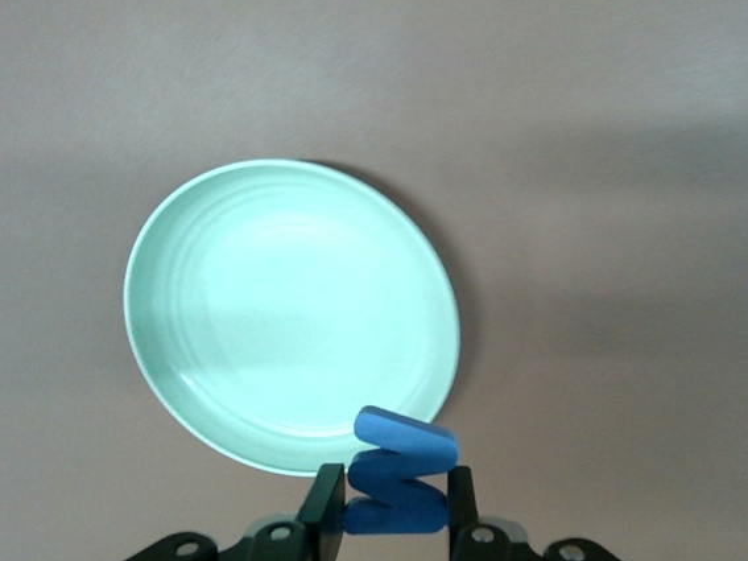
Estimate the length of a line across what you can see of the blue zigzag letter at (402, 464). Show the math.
Actual span ≈ 3.5 cm
Endpoints: (393, 532), (409, 418)
Span in the image = sqrt((409 - 393)^2 + (532 - 418)^2) = 115 px
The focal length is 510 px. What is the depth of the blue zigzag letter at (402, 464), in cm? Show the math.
Depth = focal length * actual span / span in the image = 510 * 3.5 / 115 = 15.5 cm
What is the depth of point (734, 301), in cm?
29.9
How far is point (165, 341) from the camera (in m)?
0.322
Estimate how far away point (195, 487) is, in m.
0.379
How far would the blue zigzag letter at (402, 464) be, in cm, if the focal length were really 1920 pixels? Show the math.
Depth = focal length * actual span / span in the image = 1920 * 3.5 / 115 = 58.4 cm
